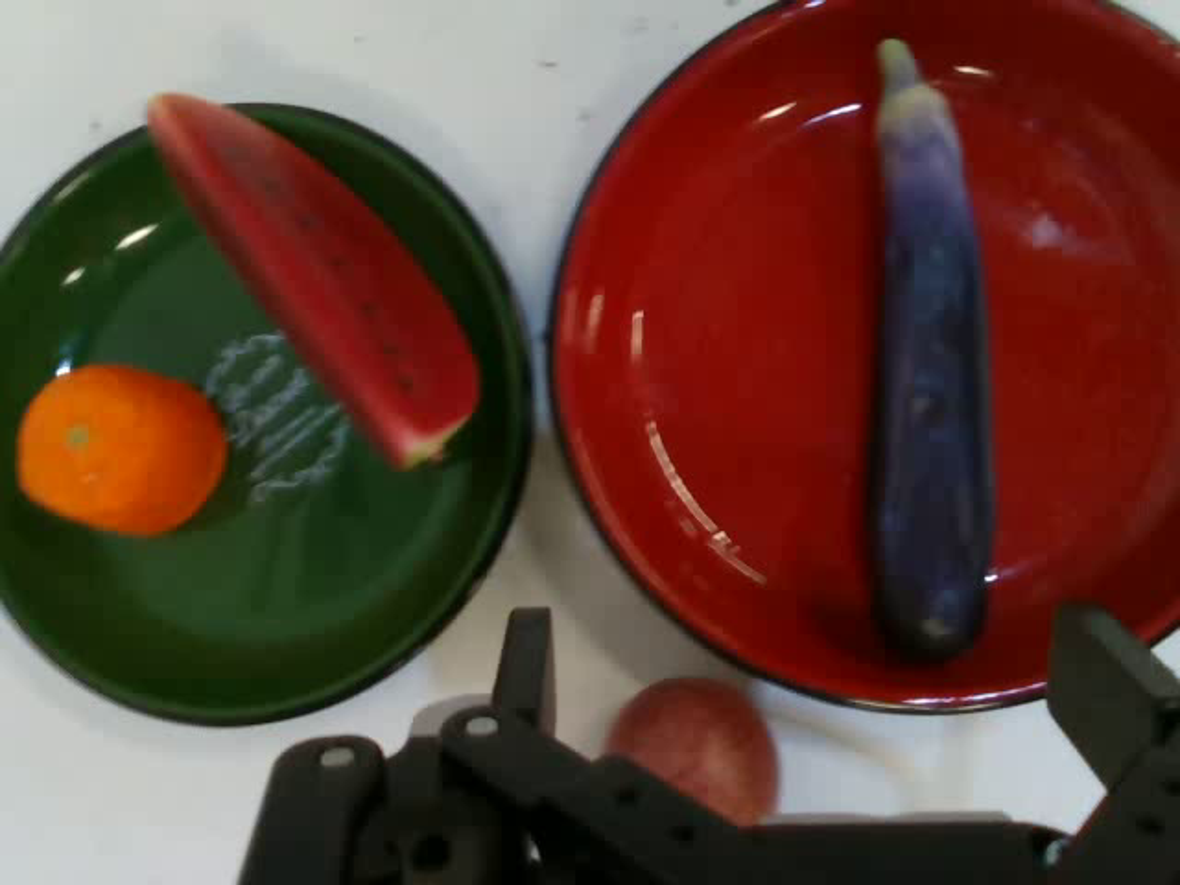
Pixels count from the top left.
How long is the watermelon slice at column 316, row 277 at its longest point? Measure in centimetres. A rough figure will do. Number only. 13
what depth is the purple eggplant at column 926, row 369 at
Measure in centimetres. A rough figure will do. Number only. 37
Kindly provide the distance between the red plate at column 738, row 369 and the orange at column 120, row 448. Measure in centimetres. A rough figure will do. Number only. 22
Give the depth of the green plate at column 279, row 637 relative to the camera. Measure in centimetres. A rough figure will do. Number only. 42
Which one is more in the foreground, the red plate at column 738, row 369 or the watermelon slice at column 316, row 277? watermelon slice
